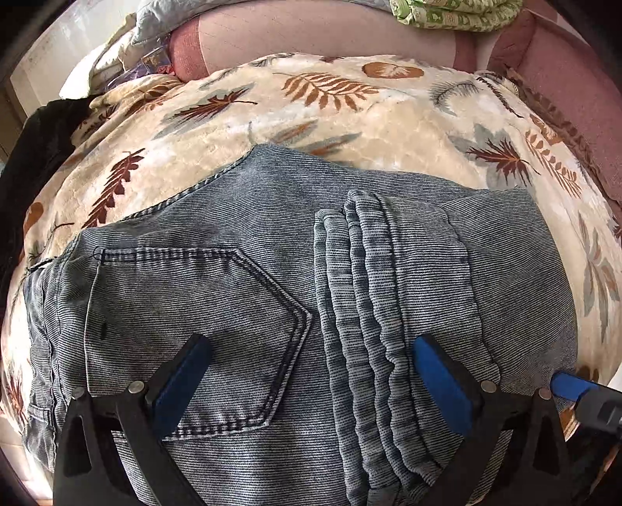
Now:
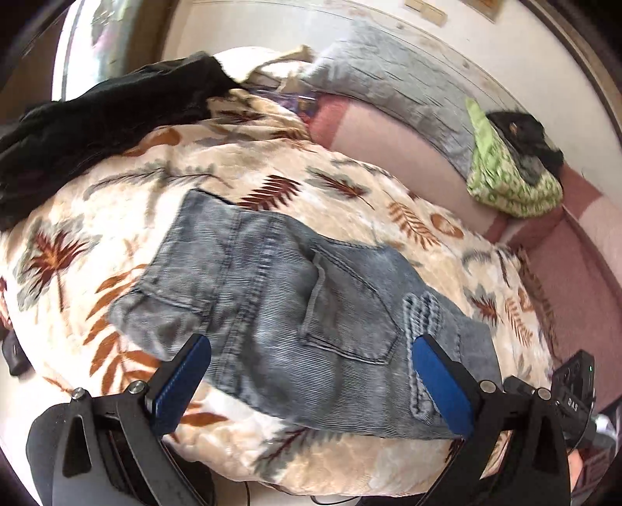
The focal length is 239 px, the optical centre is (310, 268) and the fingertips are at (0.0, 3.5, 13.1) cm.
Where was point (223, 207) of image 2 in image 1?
[36, 282]
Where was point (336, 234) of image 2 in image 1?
[184, 182]
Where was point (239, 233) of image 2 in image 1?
[44, 306]
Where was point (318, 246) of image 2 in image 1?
[101, 255]
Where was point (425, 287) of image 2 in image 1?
[350, 181]
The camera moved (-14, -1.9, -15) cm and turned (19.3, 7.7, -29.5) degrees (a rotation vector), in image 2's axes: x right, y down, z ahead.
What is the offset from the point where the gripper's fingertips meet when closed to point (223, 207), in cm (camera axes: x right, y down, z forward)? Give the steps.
Same point in image 1: (36, 282)
Lens distortion: too large to triangulate
Depth ~ 22.8 cm
Right of the camera ~ -8.9 cm
Down from the camera ~ -6.2 cm
From the fingertips = (right, down, depth) - fingertips = (-8.9, -6.2, 22.8) - (0.0, 3.5, 13.1) = (-8.9, -9.7, 9.7) cm
If I closed now, would that point be between the fingertips? no
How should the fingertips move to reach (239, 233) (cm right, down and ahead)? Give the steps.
Same point in image 1: (44, 306)
Lens distortion: too large to triangulate
Depth ~ 21.5 cm
Right of the camera ~ -6.6 cm
Down from the camera ~ -3.2 cm
From the fingertips = (right, down, depth) - fingertips = (-6.6, -3.2, 21.5) - (0.0, 3.5, 13.1) = (-6.6, -6.7, 8.4) cm
If I closed now, would that point be between the fingertips? no
